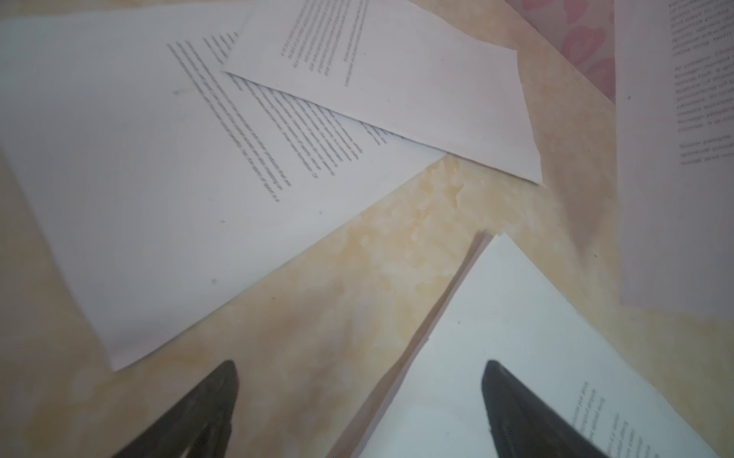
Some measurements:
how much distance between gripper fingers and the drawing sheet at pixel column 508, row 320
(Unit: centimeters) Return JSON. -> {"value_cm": 12.8}
